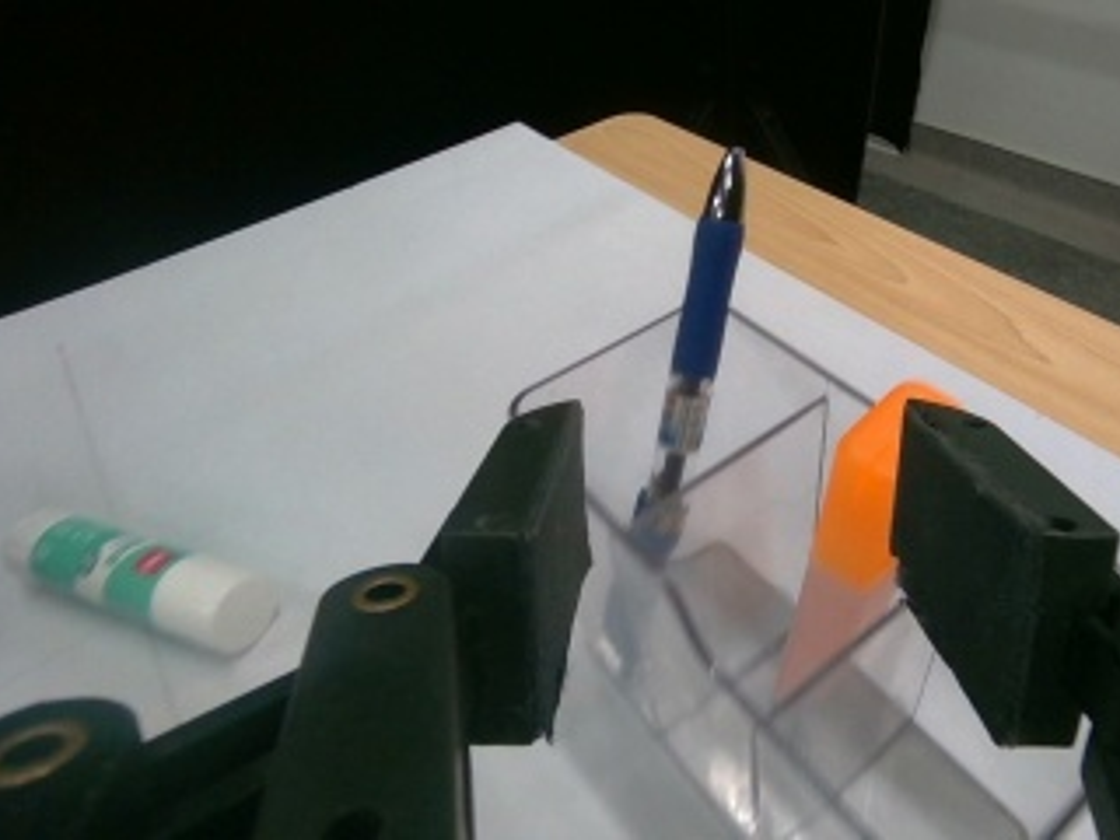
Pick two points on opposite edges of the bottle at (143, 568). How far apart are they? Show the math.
Physical span ≈ 2.3 cm
Opposite edges: (126, 615), (153, 543)
Span in the image = √((153 - 126)² + (615 - 543)²) = 77 px
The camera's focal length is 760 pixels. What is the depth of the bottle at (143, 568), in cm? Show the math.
Depth = focal length · physical span / span in the image = 760 · 2.3 / 77 = 22.7 cm
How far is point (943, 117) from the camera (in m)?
1.694
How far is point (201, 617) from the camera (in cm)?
23.1
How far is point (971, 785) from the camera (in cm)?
19.8
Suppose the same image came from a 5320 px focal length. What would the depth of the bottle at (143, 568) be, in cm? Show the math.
Depth = focal length · physical span / span in the image = 5320 · 2.3 / 77 = 158.9 cm
